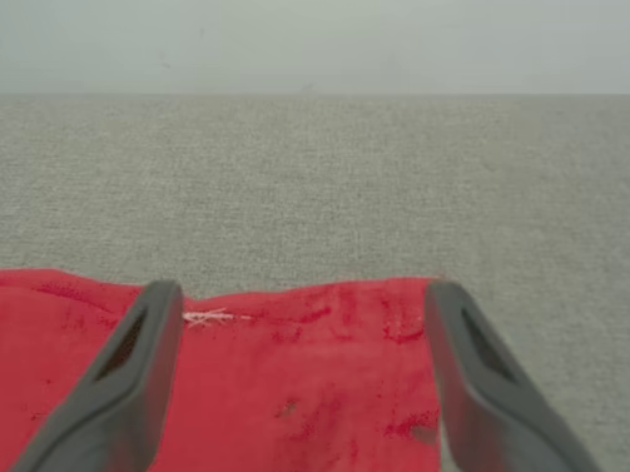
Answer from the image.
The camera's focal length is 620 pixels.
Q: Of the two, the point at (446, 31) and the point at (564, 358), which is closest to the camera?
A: point at (564, 358)
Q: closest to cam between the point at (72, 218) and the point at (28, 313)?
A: point at (28, 313)
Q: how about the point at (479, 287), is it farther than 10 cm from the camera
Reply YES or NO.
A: YES
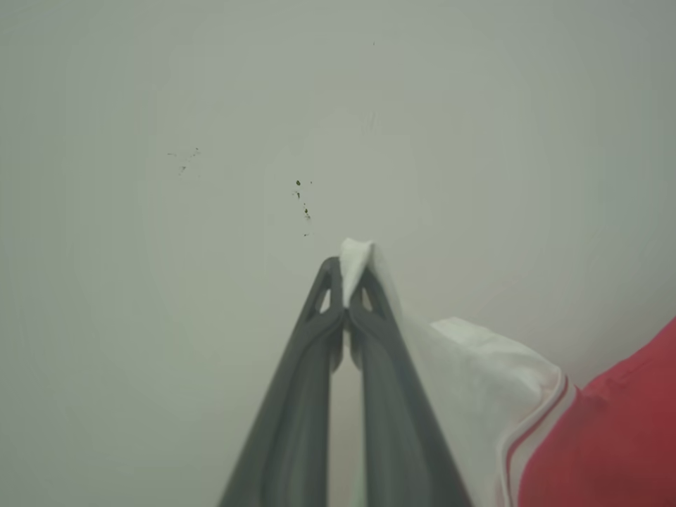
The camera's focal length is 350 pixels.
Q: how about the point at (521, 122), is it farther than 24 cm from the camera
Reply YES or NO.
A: YES
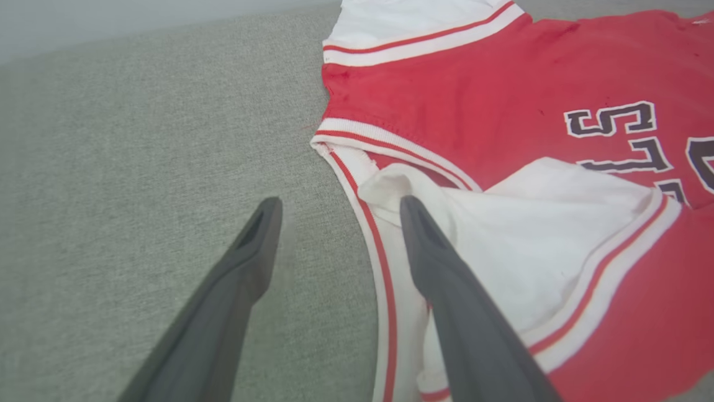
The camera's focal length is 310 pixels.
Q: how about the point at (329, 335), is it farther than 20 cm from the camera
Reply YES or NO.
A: NO
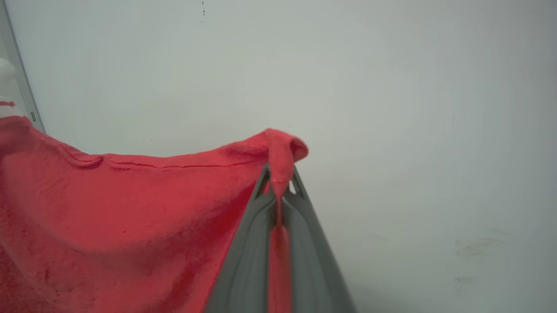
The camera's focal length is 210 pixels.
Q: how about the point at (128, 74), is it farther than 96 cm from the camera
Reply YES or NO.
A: NO
